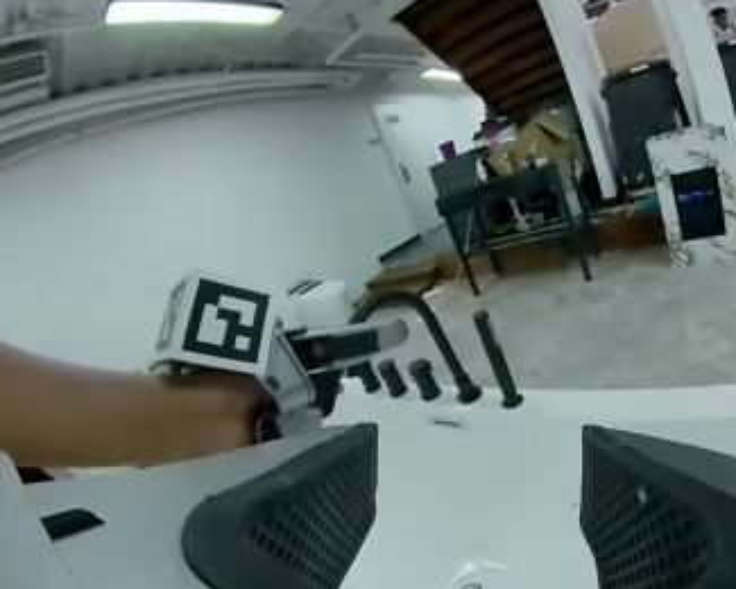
Operator: What's the depth of point <200, 211> in this frame?
Robot: around 3.10 m
Operator: what depth is point <444, 1> at
Robot: around 2.64 m
Operator: i need the depth for point <675, 159>
Robot: around 1.29 m
